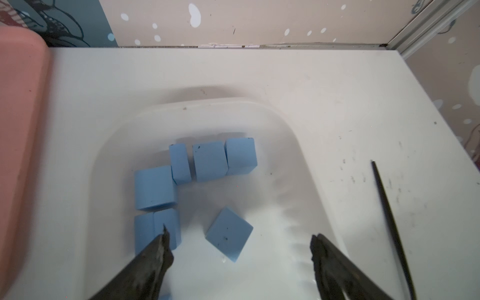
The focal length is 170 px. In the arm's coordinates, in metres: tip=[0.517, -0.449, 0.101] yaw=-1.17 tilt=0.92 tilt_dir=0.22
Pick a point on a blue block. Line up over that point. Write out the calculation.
Blue block: pixel (229, 232)
Going straight down, the gripper lands at: (225, 238)
Gap right in the image ≈ 0.003 m
Gap up in the image ≈ 0.003 m
Image right, in the arm's axes = (cos(yaw), sin(yaw)) = (cos(-1.17), sin(-1.17)) = (0.390, -0.921)
Image up, in the arm's axes = (-sin(yaw), cos(yaw)) = (0.921, 0.390)
Move = gap right × image right + gap up × image up = 0.003 × (0.390, -0.921) + 0.003 × (0.921, 0.390) = (0.004, -0.002) m
Goal = tip + move = (0.517, -0.449) + (0.004, -0.002) = (0.521, -0.451) m
Length of the move = √(0.004² + (-0.002)²) = 0.004 m
Lined up before moving (within 0.02 m)? 0.004 < 0.02, so yes
